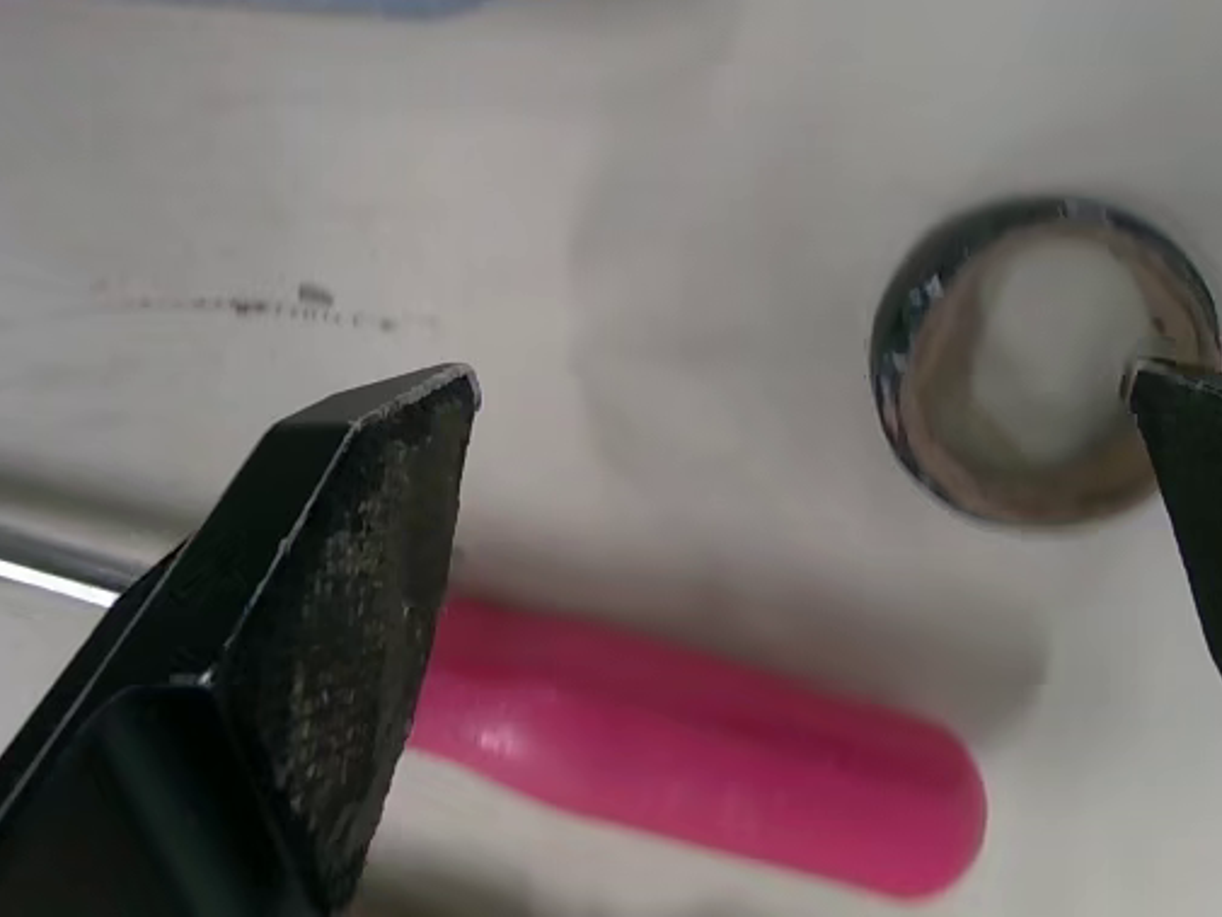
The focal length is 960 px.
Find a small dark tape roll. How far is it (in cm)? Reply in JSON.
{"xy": [1046, 356], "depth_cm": 11.4}
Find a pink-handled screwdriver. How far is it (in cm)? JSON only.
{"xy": [688, 782], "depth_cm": 11.5}
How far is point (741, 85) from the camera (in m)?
0.106
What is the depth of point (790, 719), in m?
0.118
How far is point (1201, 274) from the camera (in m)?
0.112
